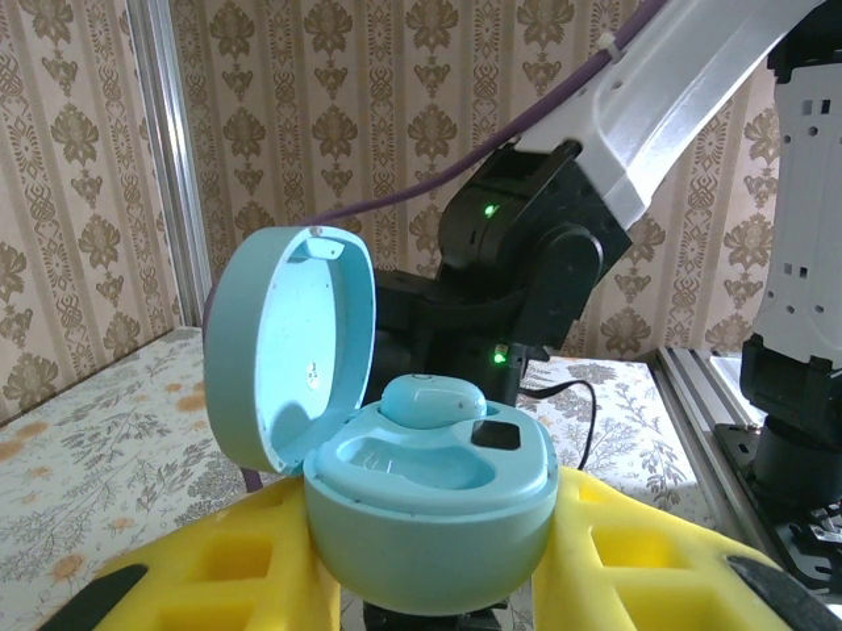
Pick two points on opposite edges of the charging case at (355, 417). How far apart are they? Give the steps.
True size ≈ 5.8 cm
Edge pixels: (221, 279), (518, 585)
Size in the image = sqrt((518 - 221)^2 + (585 - 279)^2) = 426 px
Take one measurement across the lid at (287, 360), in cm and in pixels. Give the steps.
True size ≈ 3.7 cm
Edge pixels: (284, 475), (292, 228)
Size in the image = sqrt((292 - 284)^2 + (475 - 228)^2) = 247 px
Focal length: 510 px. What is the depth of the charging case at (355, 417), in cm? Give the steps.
Distance from the camera = focal length * true size / size in the image = 510 * 5.8 / 426 = 6.9 cm
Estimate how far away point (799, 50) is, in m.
0.304
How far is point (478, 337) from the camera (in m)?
0.243
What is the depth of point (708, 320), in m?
0.700
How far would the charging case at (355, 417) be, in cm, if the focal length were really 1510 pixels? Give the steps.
Distance from the camera = focal length * true size / size in the image = 1510 * 5.8 / 426 = 20.6 cm
